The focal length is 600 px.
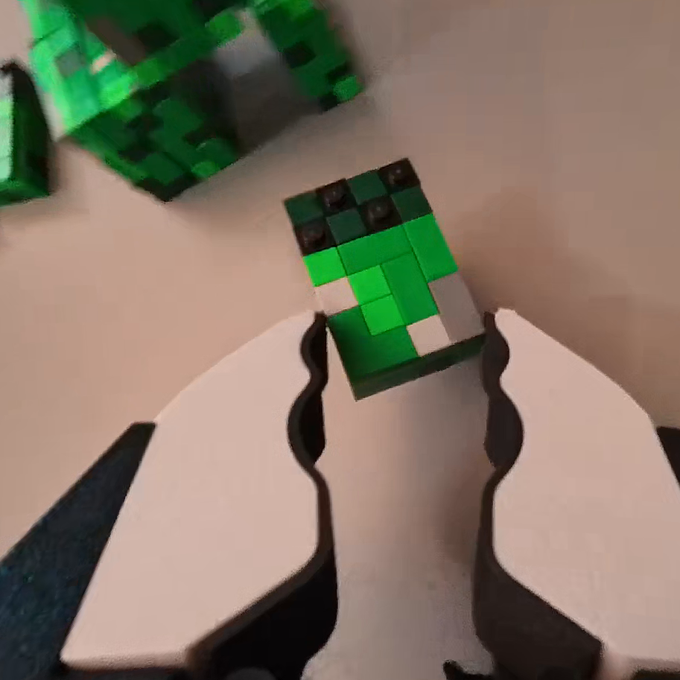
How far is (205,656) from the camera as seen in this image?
0.06m

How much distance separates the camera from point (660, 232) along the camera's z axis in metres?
0.17

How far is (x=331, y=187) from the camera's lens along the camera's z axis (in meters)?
0.14

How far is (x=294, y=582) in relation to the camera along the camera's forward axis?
69mm

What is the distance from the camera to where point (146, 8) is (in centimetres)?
15.2

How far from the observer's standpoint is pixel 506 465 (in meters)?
0.10

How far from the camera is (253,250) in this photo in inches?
8.30

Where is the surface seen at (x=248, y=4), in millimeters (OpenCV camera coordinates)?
(-23, -90, 167)

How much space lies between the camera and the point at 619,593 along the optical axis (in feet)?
0.21

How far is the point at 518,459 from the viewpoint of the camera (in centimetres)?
8.4
